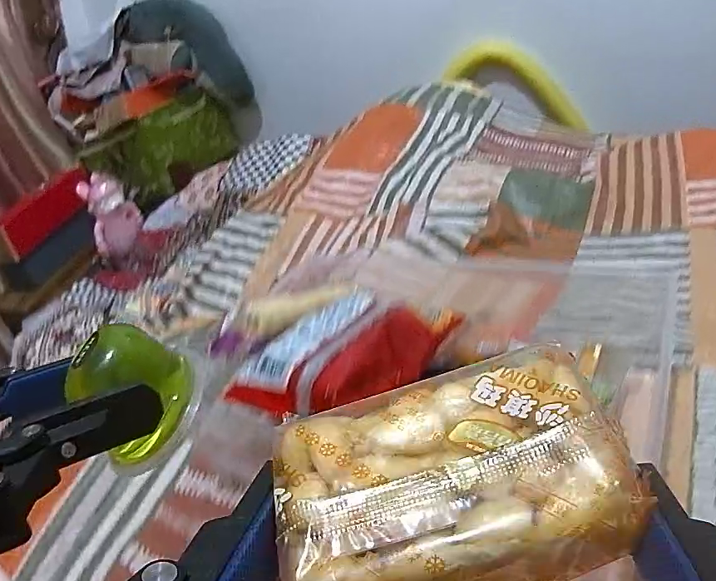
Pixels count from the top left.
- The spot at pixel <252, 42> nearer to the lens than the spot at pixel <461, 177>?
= No.
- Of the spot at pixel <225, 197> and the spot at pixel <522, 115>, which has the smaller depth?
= spot at pixel <522, 115>
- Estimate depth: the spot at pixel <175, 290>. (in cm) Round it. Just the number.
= 65
